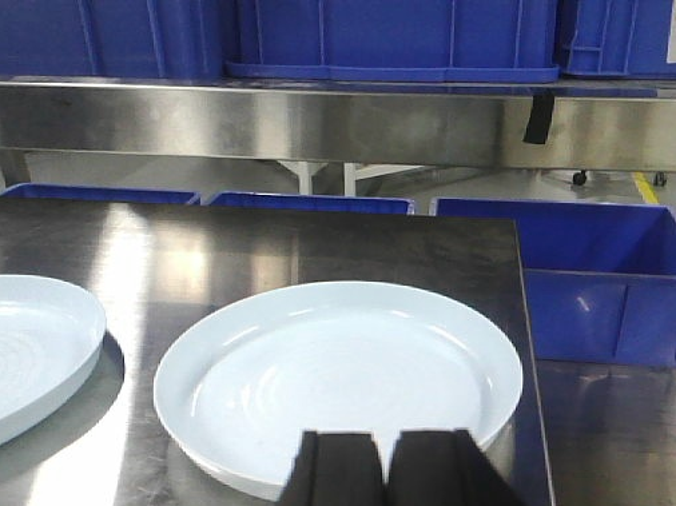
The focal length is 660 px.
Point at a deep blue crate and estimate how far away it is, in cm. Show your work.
Position in the image: (433, 40)
Edge pixels: (241, 41), (553, 41)
Size in the image = 553 - 241 = 312 px
True size: about 33.3 cm
Depth = focal length * true size / size in the image = 660 * 33.3 / 312 = 70.4 cm
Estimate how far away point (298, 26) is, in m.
0.70
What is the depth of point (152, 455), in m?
0.30
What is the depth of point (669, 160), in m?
0.53
